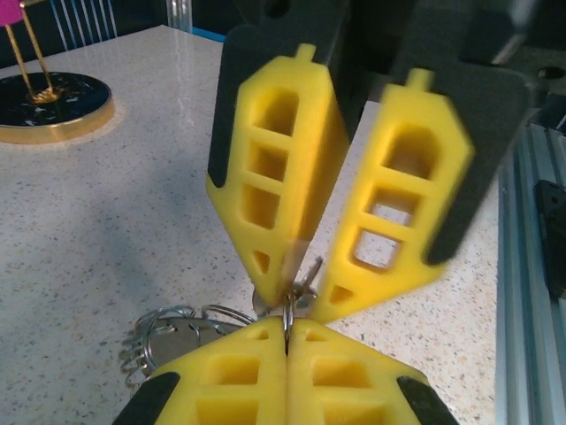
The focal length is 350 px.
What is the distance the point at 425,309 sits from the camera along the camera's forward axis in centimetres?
28.5

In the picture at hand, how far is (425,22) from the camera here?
6.4cm

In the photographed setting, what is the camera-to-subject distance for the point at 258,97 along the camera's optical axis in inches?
3.17

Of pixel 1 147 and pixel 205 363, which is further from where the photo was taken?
pixel 1 147

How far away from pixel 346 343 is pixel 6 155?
43.1 centimetres

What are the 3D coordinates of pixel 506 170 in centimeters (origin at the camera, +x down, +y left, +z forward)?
(-5.7, -30.9, 47.1)

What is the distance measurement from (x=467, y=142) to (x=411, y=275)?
3.0 centimetres

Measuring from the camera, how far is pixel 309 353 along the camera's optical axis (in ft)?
0.23

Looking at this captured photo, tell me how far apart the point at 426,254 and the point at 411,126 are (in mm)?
27

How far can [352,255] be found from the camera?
8.2 cm

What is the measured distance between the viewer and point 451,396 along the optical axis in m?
0.23

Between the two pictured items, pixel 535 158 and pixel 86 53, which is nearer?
pixel 535 158

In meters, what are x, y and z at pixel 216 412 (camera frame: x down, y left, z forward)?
(0.035, 0.012, 0.060)

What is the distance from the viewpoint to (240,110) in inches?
3.23

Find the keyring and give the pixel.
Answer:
(172, 328)

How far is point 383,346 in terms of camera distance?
10.06 inches

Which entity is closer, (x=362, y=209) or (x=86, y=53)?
(x=362, y=209)
